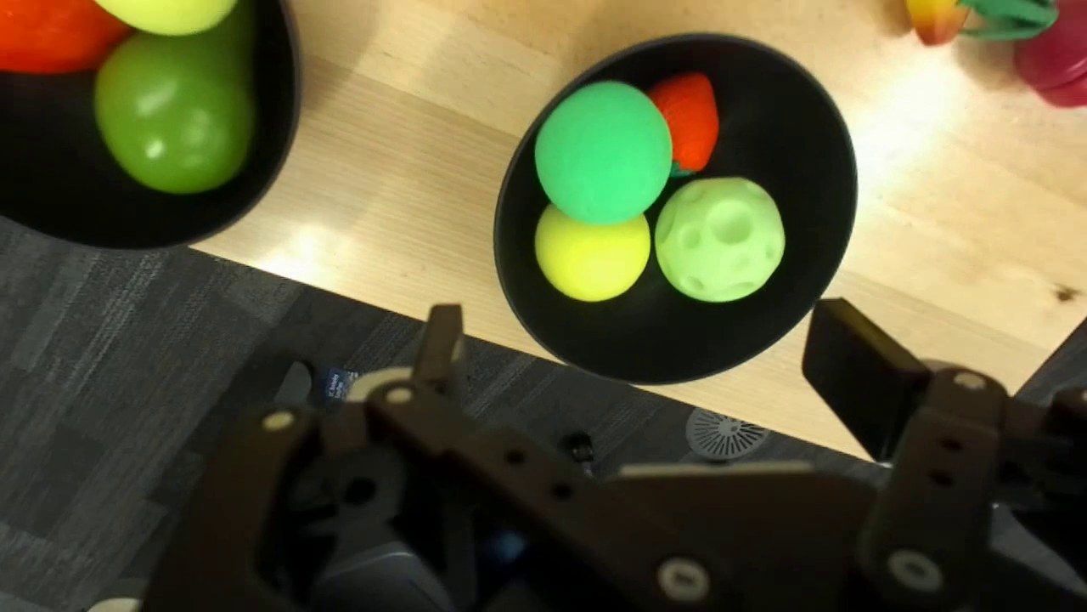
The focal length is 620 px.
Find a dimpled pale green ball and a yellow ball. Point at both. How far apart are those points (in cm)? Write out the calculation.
Dimpled pale green ball: at (719, 240), depth ≈ 29.9 cm
Yellow ball: at (591, 254), depth ≈ 30.3 cm
Gap in the image plane ≈ 6.2 cm
Depth gap = 30.3 − 29.9 = 0.4 cm
Distance = √(gap in the image plane² + depth gap²) = √(6.2² + 0.4²) = 6.2 cm
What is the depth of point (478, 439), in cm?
9.2
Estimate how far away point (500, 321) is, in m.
0.383
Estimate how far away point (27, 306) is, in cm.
130.2
